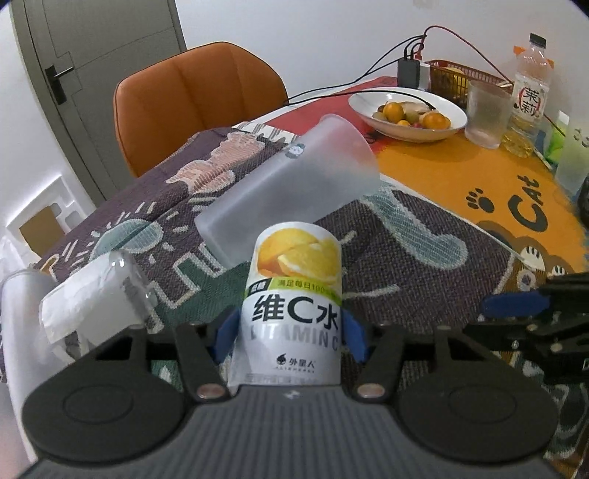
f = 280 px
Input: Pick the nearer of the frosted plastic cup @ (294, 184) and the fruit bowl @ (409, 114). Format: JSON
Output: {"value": "frosted plastic cup"}
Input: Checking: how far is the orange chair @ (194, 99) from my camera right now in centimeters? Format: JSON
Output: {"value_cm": 60.3}
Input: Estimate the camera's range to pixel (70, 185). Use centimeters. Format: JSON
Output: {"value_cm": 108.9}
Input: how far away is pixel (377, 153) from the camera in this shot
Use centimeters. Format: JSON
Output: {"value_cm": 35.0}
